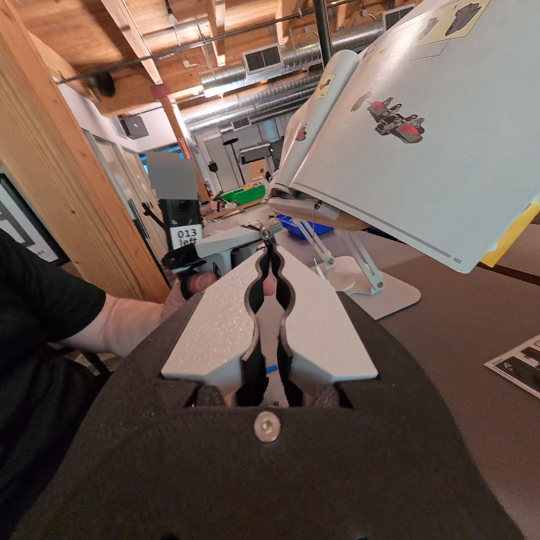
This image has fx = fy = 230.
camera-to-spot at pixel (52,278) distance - 13.3in
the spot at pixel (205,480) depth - 1.6in
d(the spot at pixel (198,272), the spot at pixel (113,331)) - 9.9in
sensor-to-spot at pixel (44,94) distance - 24.9in
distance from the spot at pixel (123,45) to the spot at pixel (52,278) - 204.0in
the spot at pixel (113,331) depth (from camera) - 14.3in
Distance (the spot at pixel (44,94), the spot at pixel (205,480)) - 39.6in
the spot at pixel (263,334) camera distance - 14.3in
